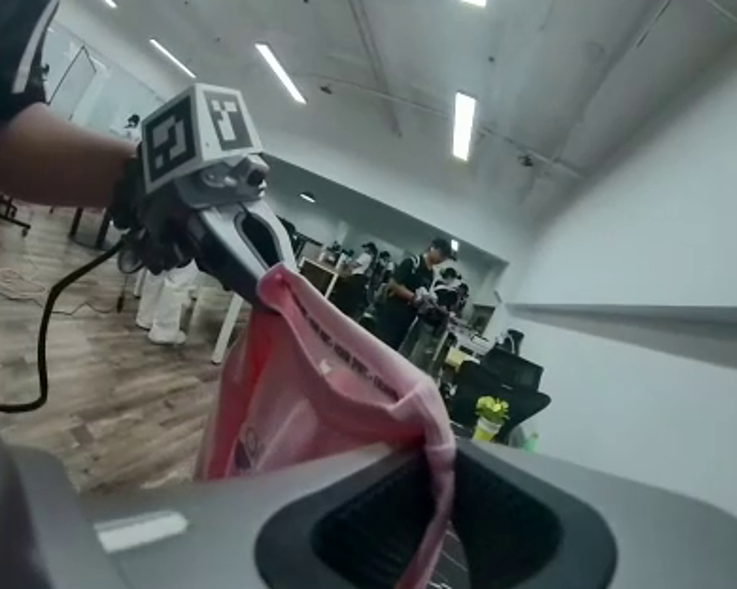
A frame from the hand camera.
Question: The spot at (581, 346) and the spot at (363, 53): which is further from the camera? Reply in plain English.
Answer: From the camera's viewpoint, the farther of the spot at (581, 346) and the spot at (363, 53) is the spot at (363, 53).

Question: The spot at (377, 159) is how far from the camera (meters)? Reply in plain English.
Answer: The depth of the spot at (377, 159) is 4.67 m.

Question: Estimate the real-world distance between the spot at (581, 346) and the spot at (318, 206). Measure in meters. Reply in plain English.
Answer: The actual distance between the spot at (581, 346) and the spot at (318, 206) is close to 5.10 m.

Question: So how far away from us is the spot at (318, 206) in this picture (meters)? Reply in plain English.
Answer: Looking through the camera, the spot at (318, 206) is about 5.54 m away.

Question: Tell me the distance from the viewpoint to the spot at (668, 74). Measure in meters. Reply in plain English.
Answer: From the lens, the spot at (668, 74) is about 0.93 m away.

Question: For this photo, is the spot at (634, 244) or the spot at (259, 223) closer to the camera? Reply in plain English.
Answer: Of the spot at (634, 244) and the spot at (259, 223), the one in front from the camera's view is the spot at (259, 223).

